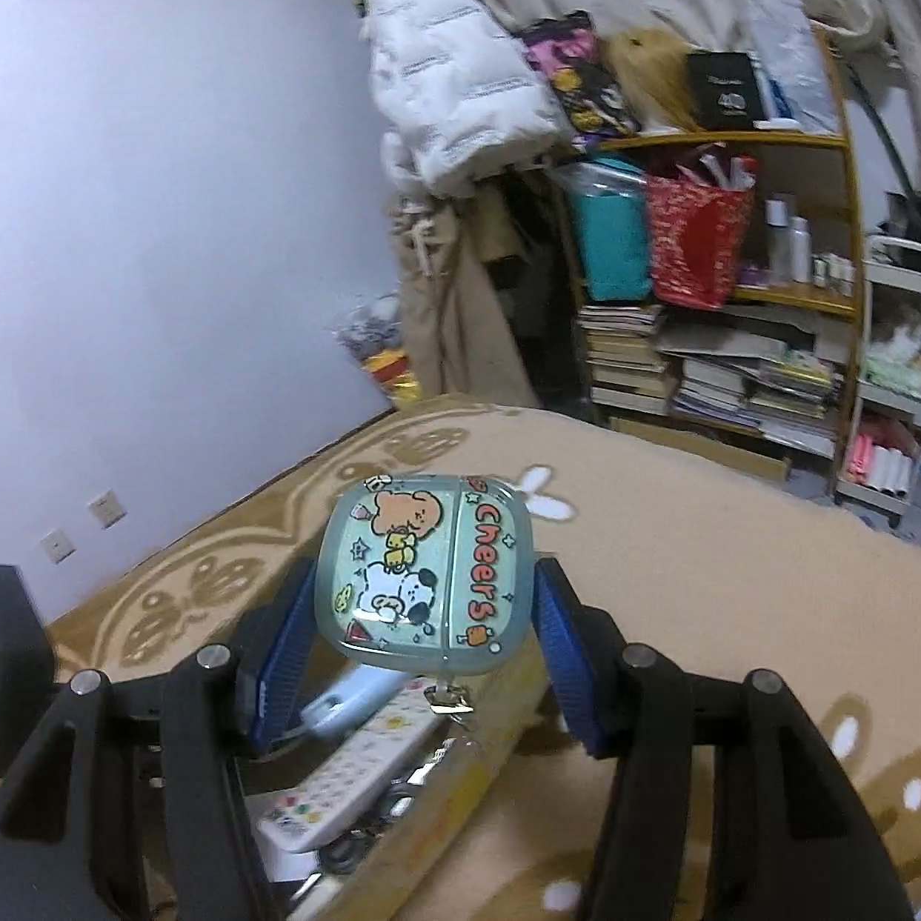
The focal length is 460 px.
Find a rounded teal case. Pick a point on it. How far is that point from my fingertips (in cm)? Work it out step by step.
Where the fingertips would meet: pixel (427, 576), depth: about 12.9 cm
Rounded teal case: pixel (424, 574), depth: about 10.6 cm
Forward = object depth - fingertip depth = 10.6 - 12.9 = -2.3 cm
Right of the fingertips: about -0.1 cm
Down from the fingertips: about -0.7 cm
Distance = sqrt(forward^2 + right^2 + down^2) = sqrt((-2.3)^2 + (-0.1)^2 + (-0.7)^2) = 2.4 cm
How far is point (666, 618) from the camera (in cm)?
26.3
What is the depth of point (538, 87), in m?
0.61
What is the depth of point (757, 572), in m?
0.26
